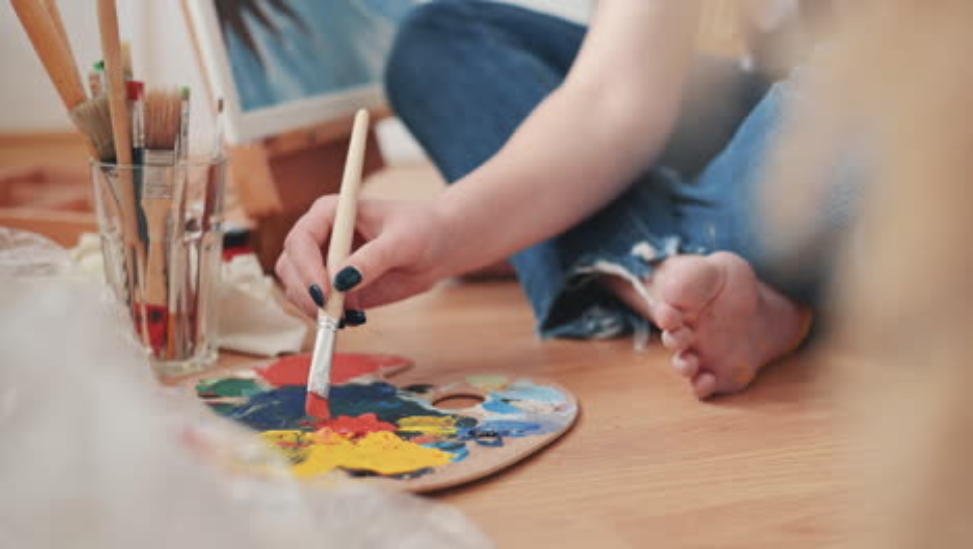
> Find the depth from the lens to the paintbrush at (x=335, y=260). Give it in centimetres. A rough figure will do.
117 cm
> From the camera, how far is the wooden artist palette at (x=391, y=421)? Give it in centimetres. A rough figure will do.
117 cm
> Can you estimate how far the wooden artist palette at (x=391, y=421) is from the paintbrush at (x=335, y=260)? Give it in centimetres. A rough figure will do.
12 cm
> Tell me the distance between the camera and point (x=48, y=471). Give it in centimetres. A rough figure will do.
88 cm
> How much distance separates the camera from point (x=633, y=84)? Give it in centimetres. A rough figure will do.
139 cm
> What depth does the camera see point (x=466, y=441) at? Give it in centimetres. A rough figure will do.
113 cm
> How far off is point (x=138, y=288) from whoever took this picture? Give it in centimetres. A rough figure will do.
128 cm
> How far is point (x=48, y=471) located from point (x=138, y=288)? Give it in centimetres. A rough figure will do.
42 cm
